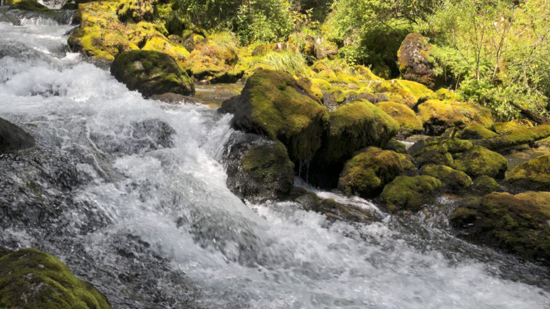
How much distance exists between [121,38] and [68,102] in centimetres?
601

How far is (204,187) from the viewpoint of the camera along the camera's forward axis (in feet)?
25.0

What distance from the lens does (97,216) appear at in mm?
6095

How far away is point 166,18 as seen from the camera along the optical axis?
18.3 meters

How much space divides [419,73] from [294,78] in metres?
8.17

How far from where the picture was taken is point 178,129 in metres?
9.47

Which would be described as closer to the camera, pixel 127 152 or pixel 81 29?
pixel 127 152

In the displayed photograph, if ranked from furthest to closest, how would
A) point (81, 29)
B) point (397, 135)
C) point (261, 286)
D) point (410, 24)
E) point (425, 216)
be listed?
1. point (410, 24)
2. point (81, 29)
3. point (397, 135)
4. point (425, 216)
5. point (261, 286)

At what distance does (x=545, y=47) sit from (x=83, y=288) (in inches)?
585

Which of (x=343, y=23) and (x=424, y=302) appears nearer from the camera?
(x=424, y=302)

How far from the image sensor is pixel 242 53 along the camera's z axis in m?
18.2

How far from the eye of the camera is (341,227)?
7.44 metres

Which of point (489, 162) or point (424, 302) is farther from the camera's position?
point (489, 162)

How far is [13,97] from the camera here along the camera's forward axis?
1031 centimetres

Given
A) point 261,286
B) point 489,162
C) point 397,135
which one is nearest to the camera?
point 261,286

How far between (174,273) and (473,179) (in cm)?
674

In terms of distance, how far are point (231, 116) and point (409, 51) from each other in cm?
992

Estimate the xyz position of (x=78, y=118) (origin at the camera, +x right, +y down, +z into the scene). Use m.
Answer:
(-4.08, -0.75, 8.98)

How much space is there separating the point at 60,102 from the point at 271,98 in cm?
507

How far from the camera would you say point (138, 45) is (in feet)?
51.9

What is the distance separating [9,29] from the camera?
15419 millimetres

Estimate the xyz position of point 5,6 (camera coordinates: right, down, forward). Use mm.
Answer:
(-11867, -6524, 18371)

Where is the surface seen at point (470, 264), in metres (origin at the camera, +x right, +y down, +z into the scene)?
(2.66, 1.51, 6.80)
